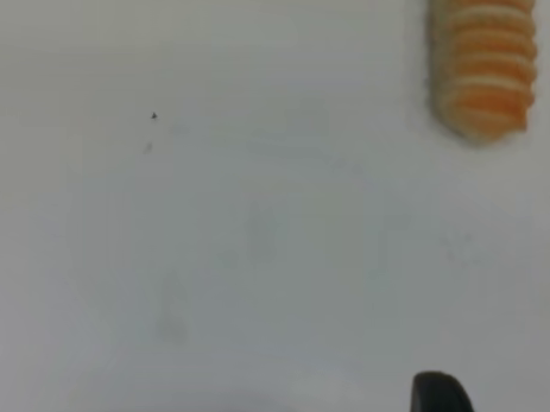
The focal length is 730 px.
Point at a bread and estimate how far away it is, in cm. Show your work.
Pixel: (484, 54)
Endpoints: (431, 54), (536, 54)
Size in the image = 536 - 431 = 105 px
Real size ≈ 6.4 cm
Distance from the camera = focal length × real size / size in the image = 730 × 6.4 / 105 = 44.5 cm
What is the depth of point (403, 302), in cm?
44.4
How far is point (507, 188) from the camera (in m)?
0.470
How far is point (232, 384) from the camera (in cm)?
42.1
